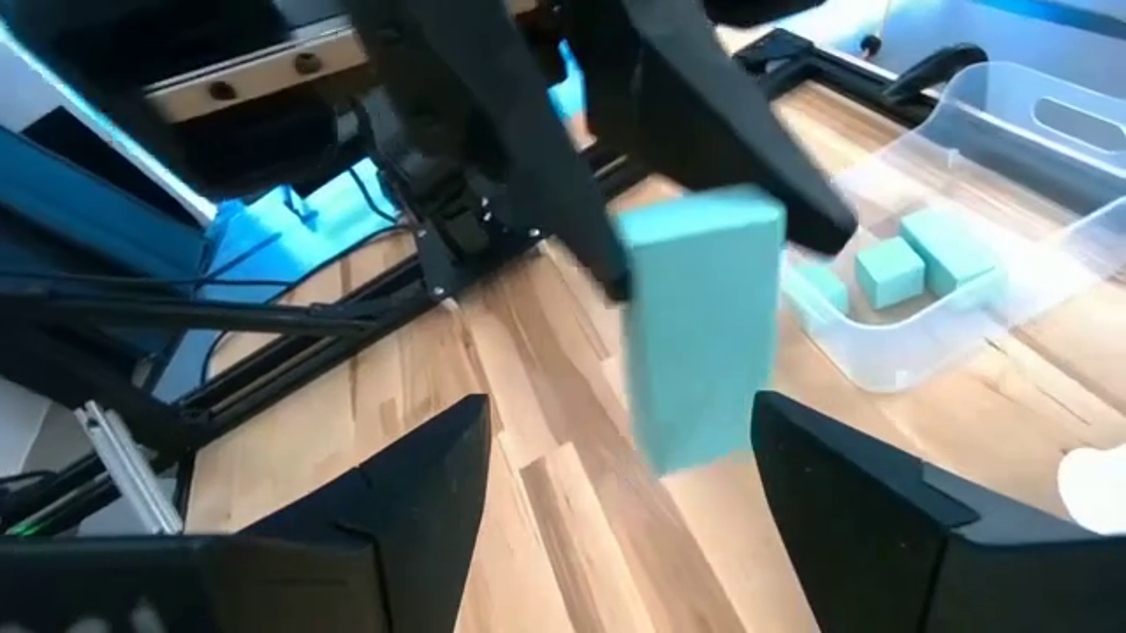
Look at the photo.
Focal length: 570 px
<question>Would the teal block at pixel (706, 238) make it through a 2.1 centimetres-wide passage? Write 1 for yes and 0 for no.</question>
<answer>0</answer>
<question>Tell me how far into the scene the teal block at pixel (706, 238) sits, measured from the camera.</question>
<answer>Approximately 11 centimetres.</answer>
